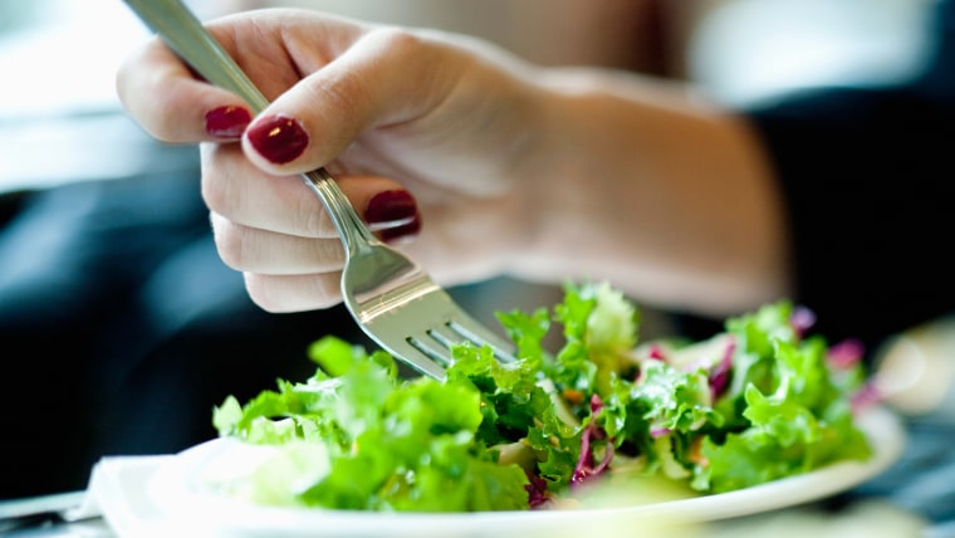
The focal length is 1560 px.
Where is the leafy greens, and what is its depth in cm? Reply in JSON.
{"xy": [551, 414], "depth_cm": 44.2}
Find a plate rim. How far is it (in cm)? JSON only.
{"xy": [517, 519], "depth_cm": 37.5}
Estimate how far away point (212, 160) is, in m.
0.479
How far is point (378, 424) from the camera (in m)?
0.381
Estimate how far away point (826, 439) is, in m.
0.495
